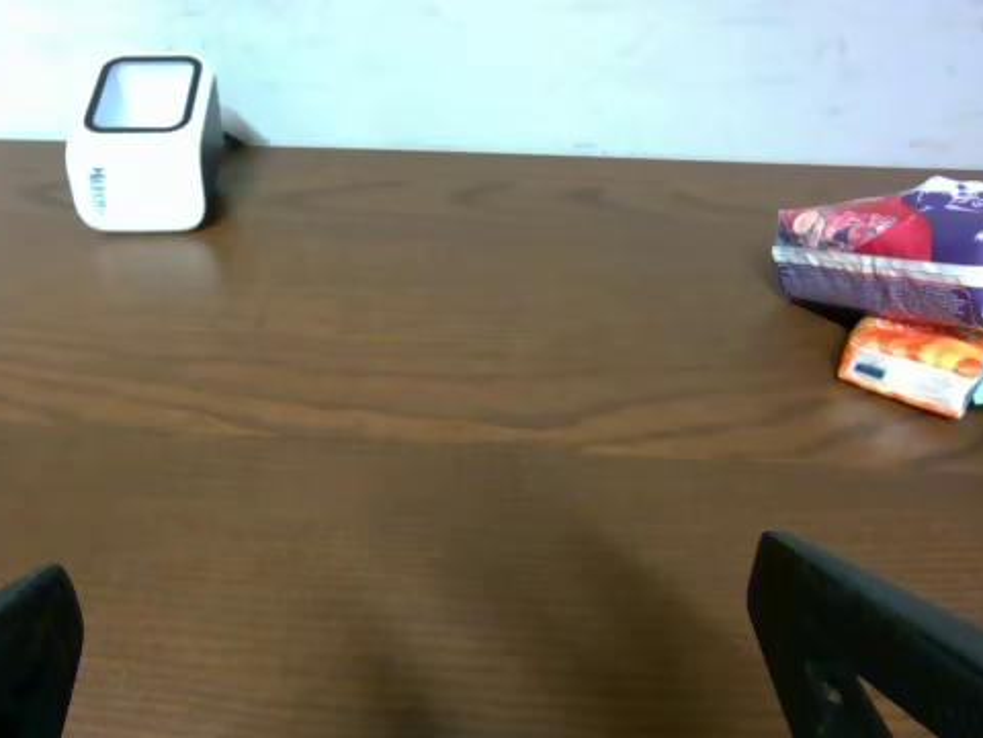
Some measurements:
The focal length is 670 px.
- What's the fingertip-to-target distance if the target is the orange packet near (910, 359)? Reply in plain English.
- My estimate: 333 millimeters.
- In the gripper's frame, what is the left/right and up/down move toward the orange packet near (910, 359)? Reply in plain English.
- Move 245 millimeters to the right and 57 millimeters down.
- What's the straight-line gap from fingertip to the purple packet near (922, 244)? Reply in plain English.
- Around 334 millimeters, I'd say.
